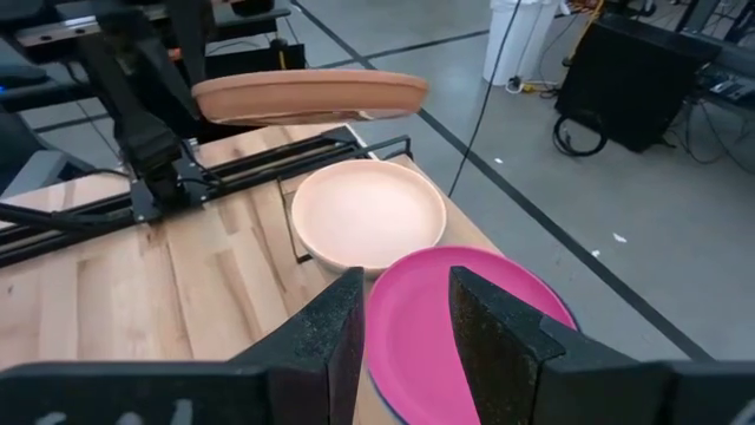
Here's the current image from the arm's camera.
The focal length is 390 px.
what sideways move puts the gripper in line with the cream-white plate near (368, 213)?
left: 21 millimetres

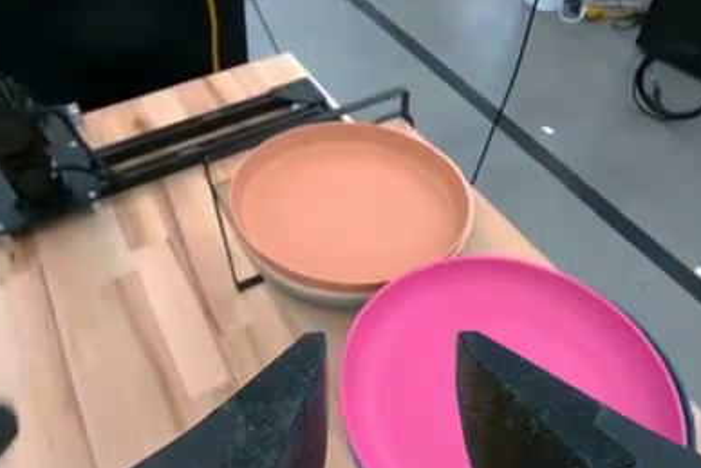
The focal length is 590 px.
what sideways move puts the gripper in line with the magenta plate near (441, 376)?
right: 48 millimetres

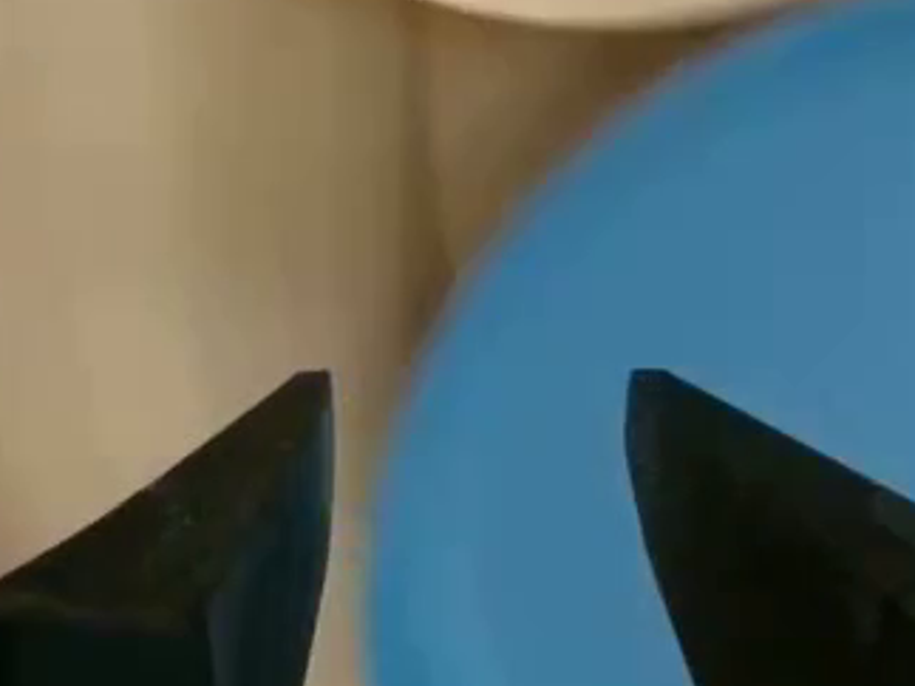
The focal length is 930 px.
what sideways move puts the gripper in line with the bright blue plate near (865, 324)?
right: 75 millimetres

